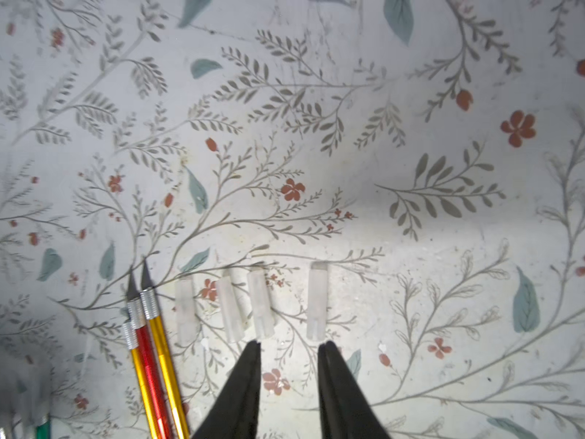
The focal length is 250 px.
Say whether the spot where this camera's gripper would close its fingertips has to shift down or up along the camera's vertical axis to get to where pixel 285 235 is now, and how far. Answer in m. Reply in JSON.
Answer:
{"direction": "up", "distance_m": 0.039}

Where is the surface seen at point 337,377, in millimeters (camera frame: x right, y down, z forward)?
(13, 44, 74)

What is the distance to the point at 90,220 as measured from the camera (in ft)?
0.64

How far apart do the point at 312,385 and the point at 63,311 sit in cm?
21.5

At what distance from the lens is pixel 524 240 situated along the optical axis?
0.14 m

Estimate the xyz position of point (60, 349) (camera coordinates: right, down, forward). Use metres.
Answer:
(-0.201, 0.105, 0.215)

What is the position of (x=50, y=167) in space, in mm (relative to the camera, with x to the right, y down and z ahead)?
(-198, -40, 200)

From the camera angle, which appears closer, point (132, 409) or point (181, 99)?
point (181, 99)

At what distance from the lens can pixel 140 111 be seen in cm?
17.8

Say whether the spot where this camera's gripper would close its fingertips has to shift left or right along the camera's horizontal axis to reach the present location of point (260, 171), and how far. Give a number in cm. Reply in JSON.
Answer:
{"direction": "left", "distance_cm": 2.2}

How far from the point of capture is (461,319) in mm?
146

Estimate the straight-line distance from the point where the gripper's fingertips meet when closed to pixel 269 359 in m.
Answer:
0.09

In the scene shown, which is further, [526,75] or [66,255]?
[66,255]

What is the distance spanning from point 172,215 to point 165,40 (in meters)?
0.11

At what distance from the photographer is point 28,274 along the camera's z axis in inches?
8.46

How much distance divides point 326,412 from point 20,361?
30.4 centimetres

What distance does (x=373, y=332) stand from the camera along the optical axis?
0.517ft

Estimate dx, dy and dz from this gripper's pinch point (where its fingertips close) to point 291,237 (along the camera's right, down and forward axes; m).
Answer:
(-0.001, -0.038, 0.067)

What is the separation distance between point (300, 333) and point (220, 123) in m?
0.14

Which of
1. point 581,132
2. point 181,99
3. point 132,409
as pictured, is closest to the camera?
point 581,132

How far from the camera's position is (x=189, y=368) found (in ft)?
0.62

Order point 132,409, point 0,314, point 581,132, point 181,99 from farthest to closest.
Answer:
1. point 0,314
2. point 132,409
3. point 181,99
4. point 581,132

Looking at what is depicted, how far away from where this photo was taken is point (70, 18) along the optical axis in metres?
0.18

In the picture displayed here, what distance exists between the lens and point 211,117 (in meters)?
0.17

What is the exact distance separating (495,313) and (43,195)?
336 millimetres

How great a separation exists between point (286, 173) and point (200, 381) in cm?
15.9
